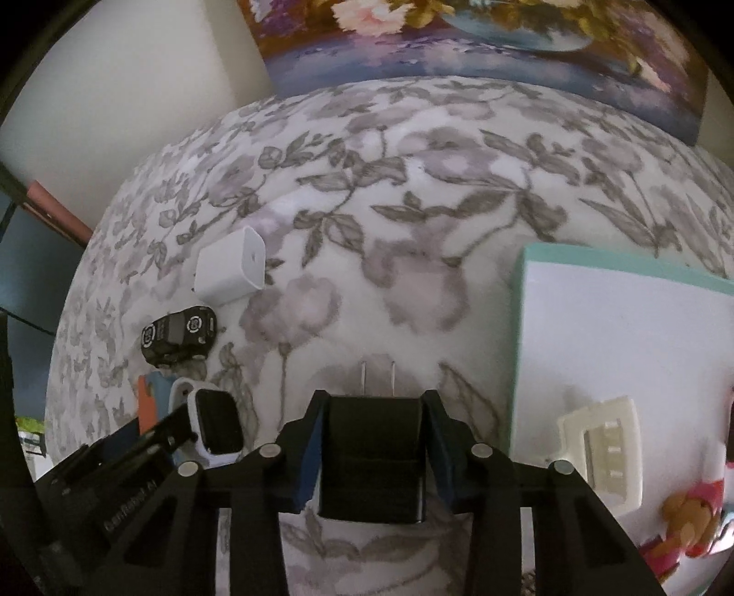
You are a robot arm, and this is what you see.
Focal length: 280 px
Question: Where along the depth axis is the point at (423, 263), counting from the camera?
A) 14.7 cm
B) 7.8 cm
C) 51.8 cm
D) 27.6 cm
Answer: A)

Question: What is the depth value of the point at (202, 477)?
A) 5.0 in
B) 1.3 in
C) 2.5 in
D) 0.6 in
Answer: C)

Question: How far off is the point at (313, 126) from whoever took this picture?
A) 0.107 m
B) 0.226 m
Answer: B)

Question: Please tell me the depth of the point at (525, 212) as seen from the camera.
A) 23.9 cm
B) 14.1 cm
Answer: B)

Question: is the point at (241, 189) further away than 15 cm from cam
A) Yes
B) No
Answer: A)

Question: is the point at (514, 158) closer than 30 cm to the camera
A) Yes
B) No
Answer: A)

